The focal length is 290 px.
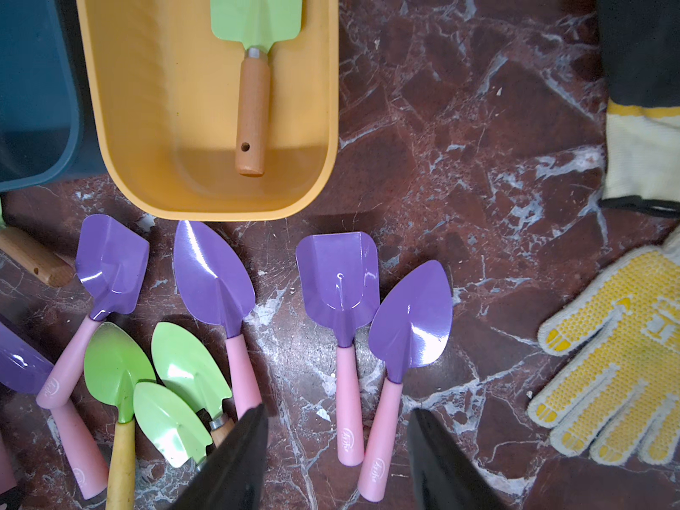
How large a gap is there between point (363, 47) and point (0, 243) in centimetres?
36.8

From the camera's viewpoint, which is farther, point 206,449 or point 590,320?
point 206,449

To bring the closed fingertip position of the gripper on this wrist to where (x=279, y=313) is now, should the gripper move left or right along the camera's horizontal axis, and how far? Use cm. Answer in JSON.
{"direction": "left", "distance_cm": 5.9}

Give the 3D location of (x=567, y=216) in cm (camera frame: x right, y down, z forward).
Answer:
(18.9, -3.0, 24.1)

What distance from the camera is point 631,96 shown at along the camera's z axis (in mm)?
209

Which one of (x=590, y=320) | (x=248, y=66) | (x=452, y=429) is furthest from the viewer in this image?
(x=452, y=429)

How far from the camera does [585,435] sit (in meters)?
0.27

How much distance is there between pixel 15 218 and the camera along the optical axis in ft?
0.93

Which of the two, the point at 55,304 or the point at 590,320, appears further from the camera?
the point at 55,304

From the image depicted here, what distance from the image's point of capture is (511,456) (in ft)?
0.94

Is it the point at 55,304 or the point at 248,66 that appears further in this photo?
the point at 55,304

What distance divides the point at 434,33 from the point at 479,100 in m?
0.06

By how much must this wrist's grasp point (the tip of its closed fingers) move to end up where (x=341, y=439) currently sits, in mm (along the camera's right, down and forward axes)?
(2, 108, 169)

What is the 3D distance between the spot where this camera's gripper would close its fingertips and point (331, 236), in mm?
159

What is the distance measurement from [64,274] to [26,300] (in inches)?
3.75

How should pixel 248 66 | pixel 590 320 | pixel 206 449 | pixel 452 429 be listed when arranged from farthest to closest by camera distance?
pixel 206 449 → pixel 452 429 → pixel 590 320 → pixel 248 66

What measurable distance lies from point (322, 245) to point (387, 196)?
2.73 inches

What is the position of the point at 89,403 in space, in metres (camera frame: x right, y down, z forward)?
(-0.283, 0.157, 0.317)

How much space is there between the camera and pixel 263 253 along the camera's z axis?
0.27 m

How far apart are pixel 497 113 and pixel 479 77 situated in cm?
2.9

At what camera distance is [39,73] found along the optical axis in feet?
0.82

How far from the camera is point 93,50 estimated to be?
185 millimetres

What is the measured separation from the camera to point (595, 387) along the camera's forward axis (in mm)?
259

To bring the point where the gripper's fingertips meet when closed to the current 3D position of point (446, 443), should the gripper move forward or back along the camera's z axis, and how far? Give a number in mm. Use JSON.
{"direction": "back", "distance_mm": 20}

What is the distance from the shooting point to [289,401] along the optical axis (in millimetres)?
295

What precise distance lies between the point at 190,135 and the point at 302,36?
122 mm

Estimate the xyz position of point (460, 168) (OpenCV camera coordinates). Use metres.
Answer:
(0.101, -0.068, 0.241)
